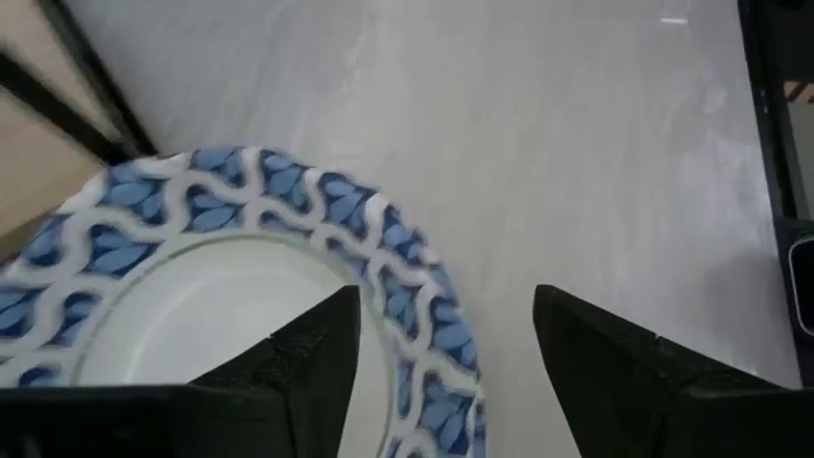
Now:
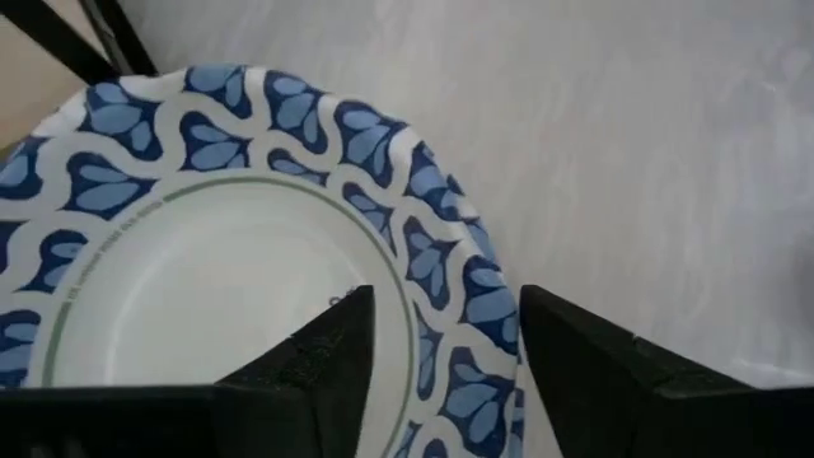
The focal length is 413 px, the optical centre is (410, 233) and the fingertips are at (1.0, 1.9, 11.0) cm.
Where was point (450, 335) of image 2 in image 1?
[422, 360]
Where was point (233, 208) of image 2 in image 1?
[229, 262]
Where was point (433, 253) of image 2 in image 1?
[404, 295]
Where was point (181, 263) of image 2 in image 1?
[184, 313]
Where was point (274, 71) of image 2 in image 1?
[266, 150]
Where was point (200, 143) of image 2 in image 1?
[200, 209]
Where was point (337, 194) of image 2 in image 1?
[320, 247]
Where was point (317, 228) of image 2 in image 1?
[303, 276]
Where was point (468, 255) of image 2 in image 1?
[432, 295]
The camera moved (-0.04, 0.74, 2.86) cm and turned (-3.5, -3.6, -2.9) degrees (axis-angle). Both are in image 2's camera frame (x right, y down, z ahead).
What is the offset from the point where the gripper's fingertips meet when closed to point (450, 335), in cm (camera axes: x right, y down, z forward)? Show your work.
Match in image 1: (422, 360)
Lens distortion: small
Without the rotation = (422, 360) rotated by (3.5, 3.6, 2.9) degrees = (442, 334)
Shift in x = 442 - 450 = -8 px, too small to triangulate
Depth by eye ≈ 12.3 cm
Right of the camera = (x - centre x) × depth / focal length = (450 - 410) × 12.3 / 413 = 1.2 cm
Down from the camera = (y - centre y) × depth / focal length = (335 - 233) × 12.3 / 413 = 3.0 cm
From the fingertips = (right, down, depth) - fingertips = (1.2, 3.0, 12.3) - (1.0, 1.9, 11.0) = (0.2, 1.1, 1.3) cm
Would closing now pinch that exact spot? maybe
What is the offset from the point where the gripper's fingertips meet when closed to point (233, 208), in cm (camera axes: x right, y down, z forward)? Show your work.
Match in image 1: (229, 262)
Lens distortion: small
Without the rotation = (229, 262) rotated by (3.5, 3.6, 2.9) degrees = (259, 228)
Shift in x = 259 - 233 = 26 px
Pixels from centre = 259 - 410 = -151 px
Depth = (focal length × move right - pixels from centre × move ahead) / shift = (413 × (-0.04) - (-151) × 2.86) / 26 = (-16.52 - (-431.86)) / 26 = 415.34 / 26 = 16.0 cm
Right of the camera = (x - centre x) × depth / focal length = (233 - 410) × 16.0 / 413 = -6.9 cm
Down from the camera = (y - centre y) × depth / focal length = (208 - 233) × 16.0 / 413 = -1.0 cm
From the fingertips = (right, down, depth) - fingertips = (-6.9, -1.0, 16.0) - (1.0, 1.9, 11.0) = (-7.9, -2.9, 5.0) cm
Would closing now pinch that exact spot? no
